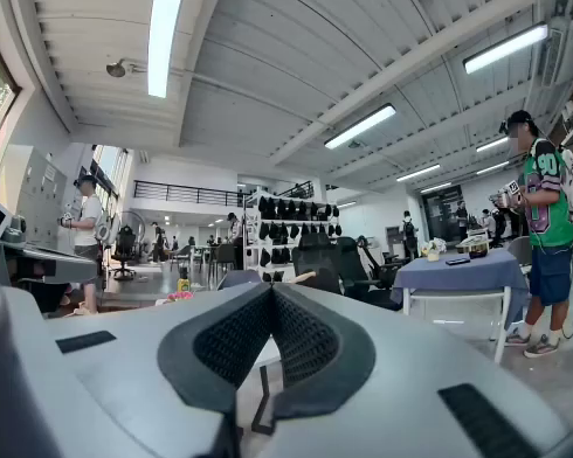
How far is the spot at (x=175, y=94) from me, looking through this camera?
A) 0.89 metres
B) 0.51 metres
C) 1.57 metres

C

How far is the spot at (x=312, y=207) from me, looking through this camera?
A) 0.93 metres
B) 1.80 metres
C) 3.47 metres

C

How far is the spot at (x=246, y=98) from me, looking through this camera?
A) 1.85 metres
B) 0.88 metres

A

